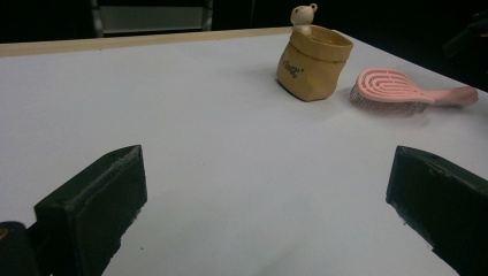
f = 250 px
The small tan pouch-shaped cup at (315, 54) wider than 0.03 m?
A) No
B) Yes
Answer: B)
Tell me the move, in the camera's own directions (left/right, up/down, forward/back), that brings the pink brush at (384, 92) to where the small tan pouch-shaped cup at (315, 54) is.
A) 0.106 m to the left, 0.036 m up, 0.043 m back
B) 0.106 m to the right, 0.036 m up, 0.043 m back
C) 0.106 m to the right, 0.036 m down, 0.043 m back
D) 0.106 m to the left, 0.036 m down, 0.043 m back
Answer: A)
